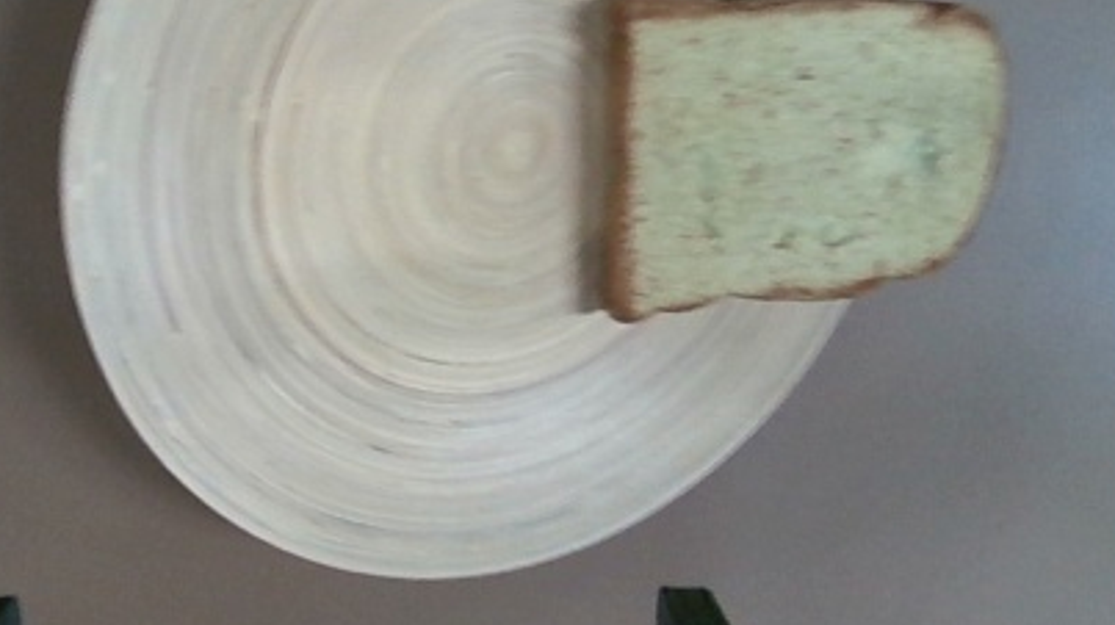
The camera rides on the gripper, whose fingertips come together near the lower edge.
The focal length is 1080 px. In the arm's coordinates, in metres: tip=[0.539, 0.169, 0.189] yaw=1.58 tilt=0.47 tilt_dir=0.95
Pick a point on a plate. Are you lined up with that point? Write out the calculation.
Plate: pixel (325, 167)
Spot straight below the gripper: (154, 239)
Offset right in the picture: about 0.059 m
Offset up in the picture: about 0.008 m
Picture right, in the arm's axes = (cos(yaw), sin(yaw)) = (cos(1.58), sin(1.58)) = (-0.009, 1.000)
Picture up, in the arm's axes = (-sin(yaw), cos(yaw)) = (-1.000, -0.009)
Move = offset right * picture right + offset up * picture up = 0.059 * (-0.009, 1.000) + 0.008 * (-1.000, -0.009) = (-0.009, 0.059) m
Target = tip + move = (0.539, 0.169) + (-0.009, 0.059) = (0.530, 0.228) m
Distance to move = sqrt((-0.009)^2 + 0.059^2) = 0.060 m
Lined up (within 0.02 m)? 0.060 >= 0.02, so no
